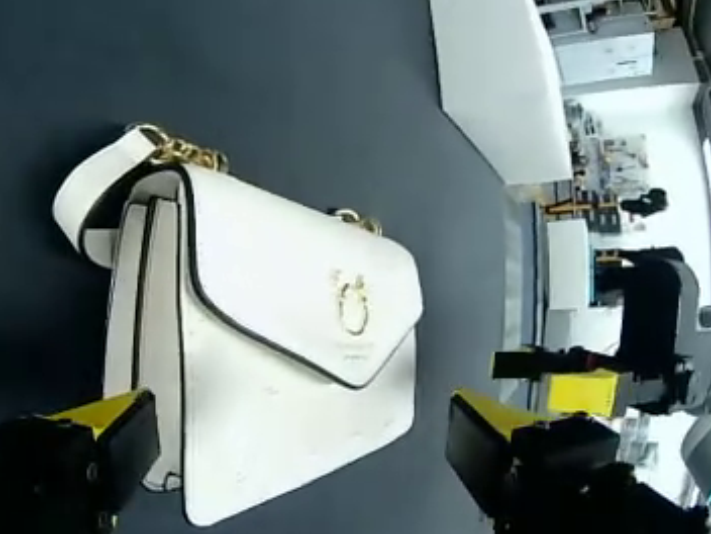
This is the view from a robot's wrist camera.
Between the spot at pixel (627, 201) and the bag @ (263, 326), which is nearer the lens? the bag @ (263, 326)
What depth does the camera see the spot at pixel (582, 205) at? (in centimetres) 467.5 centimetres
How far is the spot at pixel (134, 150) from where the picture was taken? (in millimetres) 153 millimetres
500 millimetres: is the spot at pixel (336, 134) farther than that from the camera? no
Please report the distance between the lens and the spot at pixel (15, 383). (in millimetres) 127 millimetres
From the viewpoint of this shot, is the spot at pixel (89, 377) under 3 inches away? no
